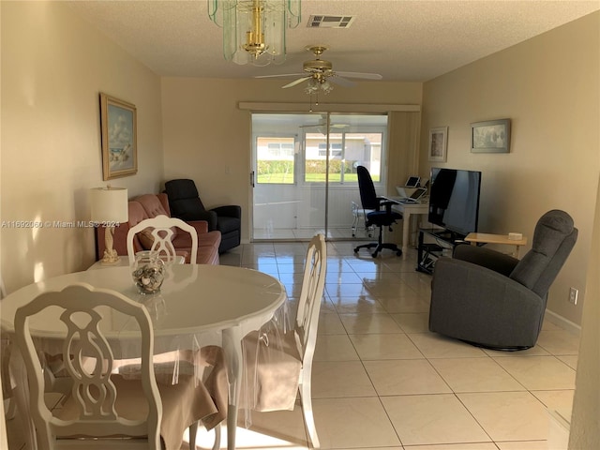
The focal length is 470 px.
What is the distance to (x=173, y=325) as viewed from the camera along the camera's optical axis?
1.82m

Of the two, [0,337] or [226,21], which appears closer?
[0,337]

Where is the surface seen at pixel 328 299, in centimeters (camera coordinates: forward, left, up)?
(441, -27, -70)

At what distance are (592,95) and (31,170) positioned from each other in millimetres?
3829

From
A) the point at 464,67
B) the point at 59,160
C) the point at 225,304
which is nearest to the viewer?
the point at 225,304

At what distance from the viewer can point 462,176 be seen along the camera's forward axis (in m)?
4.81

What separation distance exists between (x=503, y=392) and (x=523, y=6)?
8.51ft

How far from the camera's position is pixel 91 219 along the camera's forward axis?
133 inches

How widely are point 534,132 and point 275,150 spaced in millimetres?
3809

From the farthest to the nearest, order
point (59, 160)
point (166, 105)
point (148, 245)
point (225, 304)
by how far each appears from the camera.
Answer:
point (166, 105) > point (148, 245) > point (59, 160) > point (225, 304)

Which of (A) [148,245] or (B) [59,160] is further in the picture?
(A) [148,245]

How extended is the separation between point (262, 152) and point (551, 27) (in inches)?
163

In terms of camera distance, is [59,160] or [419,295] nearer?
[59,160]

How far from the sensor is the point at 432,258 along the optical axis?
584 centimetres

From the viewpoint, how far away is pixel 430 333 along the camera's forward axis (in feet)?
11.9

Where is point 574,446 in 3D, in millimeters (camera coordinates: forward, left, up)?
(871, -506, -409)

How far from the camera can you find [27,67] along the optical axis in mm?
2795

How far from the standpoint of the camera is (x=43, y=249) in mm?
3018

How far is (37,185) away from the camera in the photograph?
9.51ft

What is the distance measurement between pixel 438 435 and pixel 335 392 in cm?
63

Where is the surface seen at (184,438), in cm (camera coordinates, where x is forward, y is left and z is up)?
(233, 57, -105)

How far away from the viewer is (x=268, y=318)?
80.9 inches

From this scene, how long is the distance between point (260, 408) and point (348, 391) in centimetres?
80
